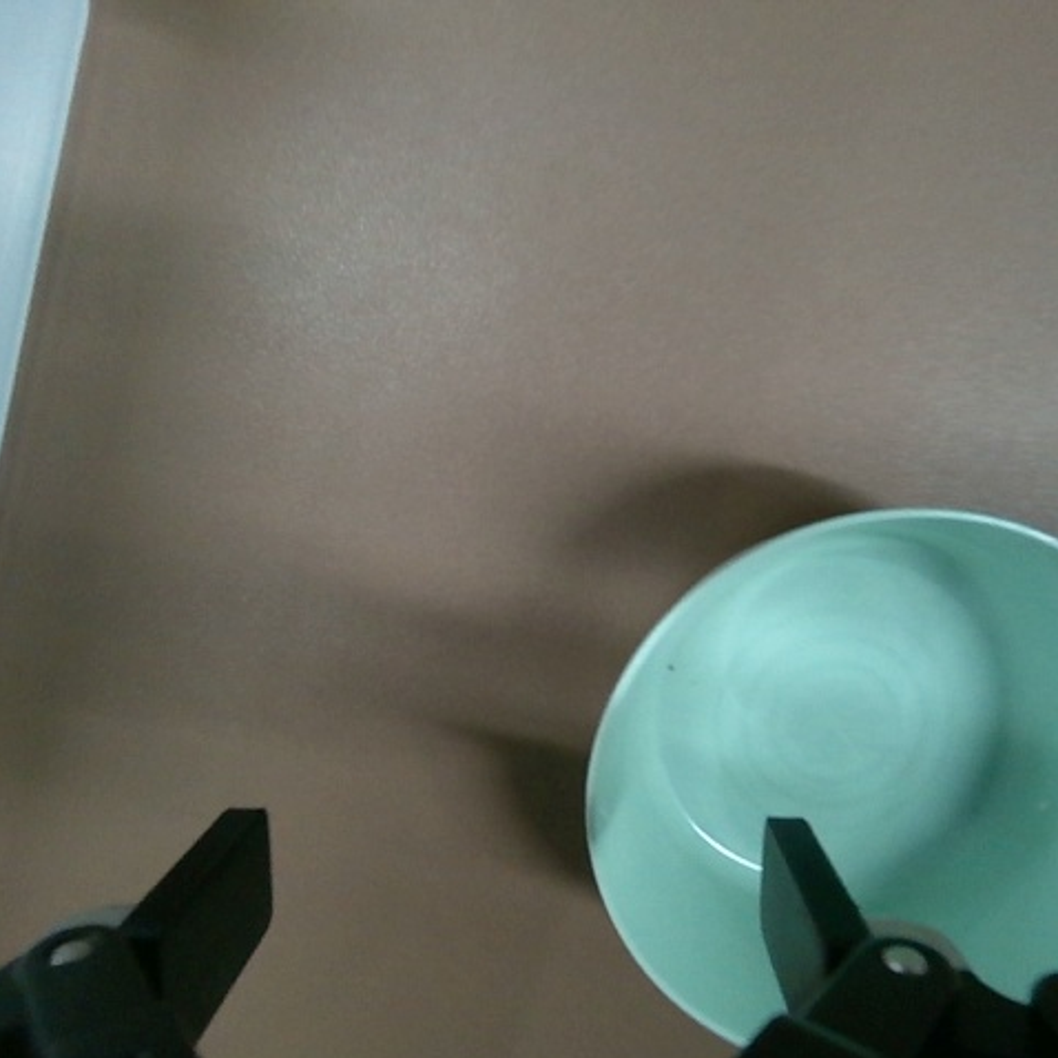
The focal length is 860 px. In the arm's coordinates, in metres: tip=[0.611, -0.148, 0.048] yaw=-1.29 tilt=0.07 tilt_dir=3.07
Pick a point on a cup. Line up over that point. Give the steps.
Cup: pixel (935, 685)
Where the gripper would land: (534, 763)
Offset right in the picture ≈ 0.095 m
Offset up in the picture ≈ 0.020 m
Picture right, in the arm's axes = (cos(yaw), sin(yaw)) = (cos(-1.29), sin(-1.29)) = (0.277, -0.961)
Picture up, in the arm's axes = (-sin(yaw), cos(yaw)) = (0.961, 0.277)
Move = offset right · picture right + offset up · picture up = 0.095 · (0.277, -0.961) + 0.020 · (0.961, 0.277) = (0.046, -0.086) m
Goal = tip + move = (0.611, -0.148) + (0.046, -0.086) = (0.657, -0.234) m
Length of the move = √(0.046² + (-0.086)²) = 0.098 m
Lined up before moving (within 0.02 m)? 0.098 ≥ 0.02, so no
